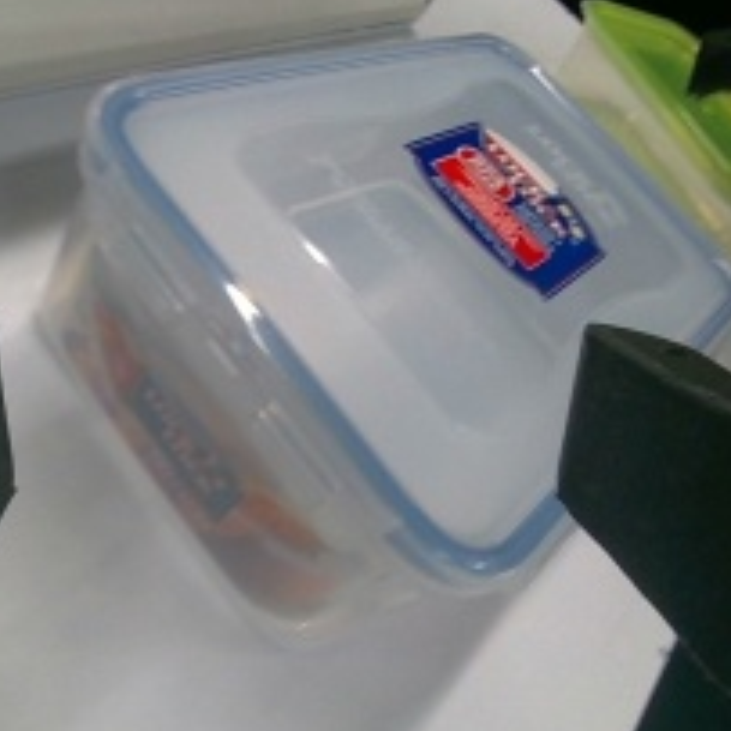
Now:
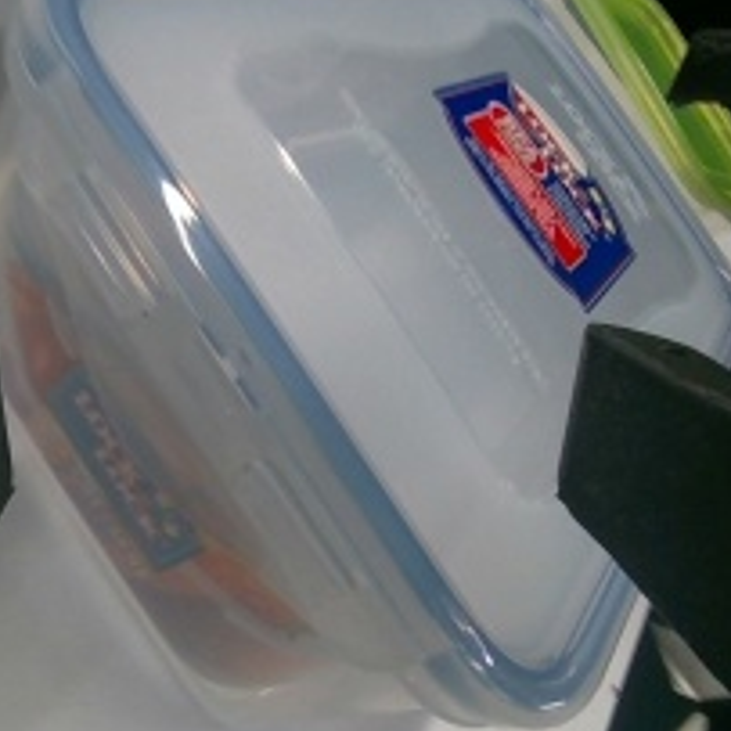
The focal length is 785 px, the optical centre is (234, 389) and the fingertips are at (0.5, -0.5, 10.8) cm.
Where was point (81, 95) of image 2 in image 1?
[127, 181]
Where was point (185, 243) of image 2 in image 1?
[202, 265]
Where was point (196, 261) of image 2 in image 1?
[209, 281]
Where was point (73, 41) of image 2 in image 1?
[120, 147]
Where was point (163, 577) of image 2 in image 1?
[221, 526]
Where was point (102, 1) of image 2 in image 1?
[141, 117]
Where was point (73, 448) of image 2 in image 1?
[149, 434]
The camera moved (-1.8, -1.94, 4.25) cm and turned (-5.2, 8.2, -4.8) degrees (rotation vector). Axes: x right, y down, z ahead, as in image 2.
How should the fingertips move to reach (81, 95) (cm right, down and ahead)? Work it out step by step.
In image 1: (127, 181)
Lens distortion: small
Without the rotation = (127, 181) rotated by (5.2, -8.2, 4.8) degrees = (27, 81)
Disparity in x = 27 - 81 = -54 px
Pixels from centre = 27 - 234 = -207 px
Depth = (focal length * move right - pixels from centre * move ahead) / disparity = (785 * (-1.8) - (-207) * 4.25) / (-54) = (-1413 - (-879.75)) / (-54) = -533.25 / (-54) = 9.9 cm
Right of the camera = (x - centre x) * depth / focal length = (81 - 234) * 9.9 / 785 = -1.9 cm
Down from the camera = (y - centre y) * depth / focal length = (95 - 389) * 9.9 / 785 = -3.7 cm
Offset = (right, down, depth) - fingertips = (-1.9, -3.7, 9.9) - (0.5, -0.5, 10.8) = (-2.4, -3.2, -0.9) cm
Is that point where the fingertips would close? no
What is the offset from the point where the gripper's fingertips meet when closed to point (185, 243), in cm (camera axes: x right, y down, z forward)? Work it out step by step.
In image 1: (202, 265)
Lens distortion: small
Without the rotation = (202, 265) rotated by (5.2, -8.2, 4.8) degrees = (100, 181)
Disparity in x = 100 - 185 = -85 px
Pixels from centre = 100 - 234 = -134 px
Depth = (focal length * move right - pixels from centre * move ahead) / disparity = (785 * (-1.8) - (-134) * 4.25) / (-85) = (-1413 - (-569.5)) / (-85) = -843.5 / (-85) = 9.9 cm
Right of the camera = (x - centre x) * depth / focal length = (185 - 234) * 9.9 / 785 = -0.6 cm
Down from the camera = (y - centre y) * depth / focal length = (243 - 389) * 9.9 / 785 = -1.8 cm
Offset = (right, down, depth) - fingertips = (-0.6, -1.8, 9.9) - (0.5, -0.5, 10.8) = (-1.1, -1.3, -0.9) cm
Is that point where the fingertips would close? maybe
